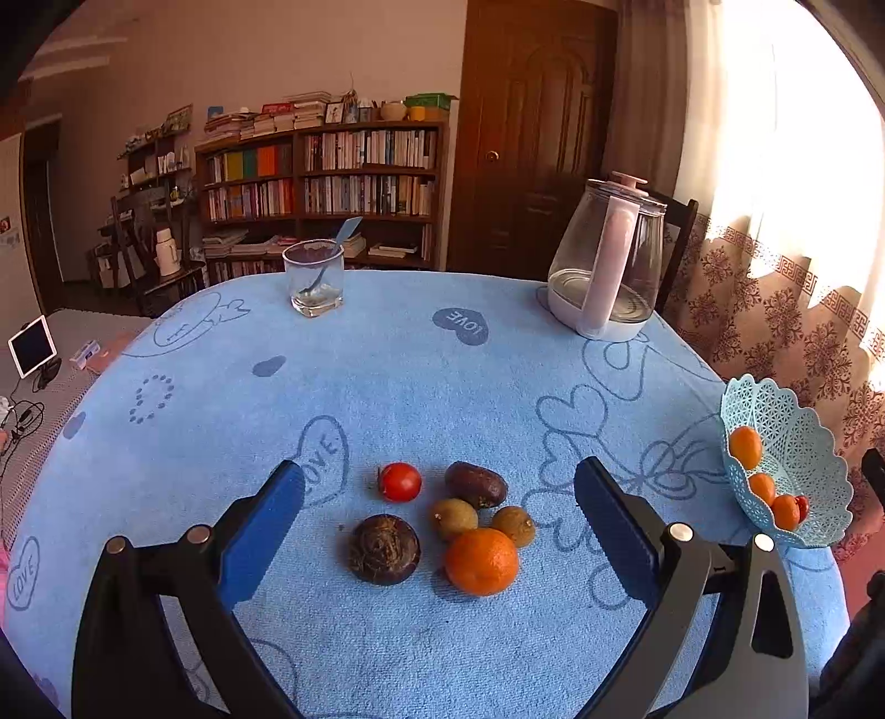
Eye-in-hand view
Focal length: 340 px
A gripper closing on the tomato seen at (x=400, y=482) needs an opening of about 27 millimetres.
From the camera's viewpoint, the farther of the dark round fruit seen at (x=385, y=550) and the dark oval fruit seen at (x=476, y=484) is the dark oval fruit.
